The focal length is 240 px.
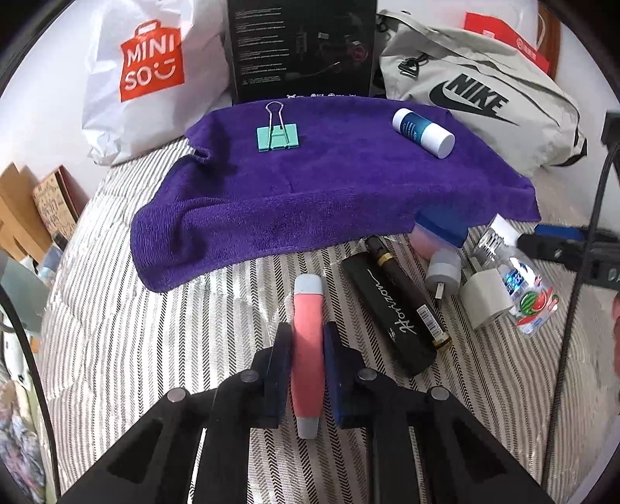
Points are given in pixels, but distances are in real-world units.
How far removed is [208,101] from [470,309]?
1.217 feet

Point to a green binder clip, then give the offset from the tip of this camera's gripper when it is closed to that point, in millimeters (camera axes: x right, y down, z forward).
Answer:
(277, 133), offset (-30, -175, 86)

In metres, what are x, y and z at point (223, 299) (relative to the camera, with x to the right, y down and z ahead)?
(-0.052, 0.018, 0.141)

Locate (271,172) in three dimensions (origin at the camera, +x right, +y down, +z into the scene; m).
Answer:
(-0.032, -0.086, 0.198)

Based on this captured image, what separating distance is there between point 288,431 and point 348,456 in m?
0.033

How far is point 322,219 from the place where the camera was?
0.140 metres

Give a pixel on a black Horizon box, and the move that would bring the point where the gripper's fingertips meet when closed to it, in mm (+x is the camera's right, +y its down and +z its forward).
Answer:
(395, 310), offset (48, -12, -8)

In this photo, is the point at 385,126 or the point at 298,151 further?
the point at 385,126

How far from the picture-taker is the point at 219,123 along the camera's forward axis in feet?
0.753

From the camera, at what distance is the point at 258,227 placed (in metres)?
0.139

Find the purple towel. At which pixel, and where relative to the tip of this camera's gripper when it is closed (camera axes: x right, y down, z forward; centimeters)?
(310, 194), offset (0.3, -7.8, 0.2)

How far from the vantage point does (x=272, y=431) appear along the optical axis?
9.8 cm

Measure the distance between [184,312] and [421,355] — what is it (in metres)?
0.140

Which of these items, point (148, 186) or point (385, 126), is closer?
point (148, 186)

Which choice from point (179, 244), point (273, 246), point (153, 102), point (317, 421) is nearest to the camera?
point (317, 421)

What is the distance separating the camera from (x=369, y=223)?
149mm

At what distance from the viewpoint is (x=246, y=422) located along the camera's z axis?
0.189 feet

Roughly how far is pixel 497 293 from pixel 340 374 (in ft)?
0.363

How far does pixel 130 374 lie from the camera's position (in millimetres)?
110

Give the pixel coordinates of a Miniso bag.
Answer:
[152, 69]

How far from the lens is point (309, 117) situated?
0.841 ft
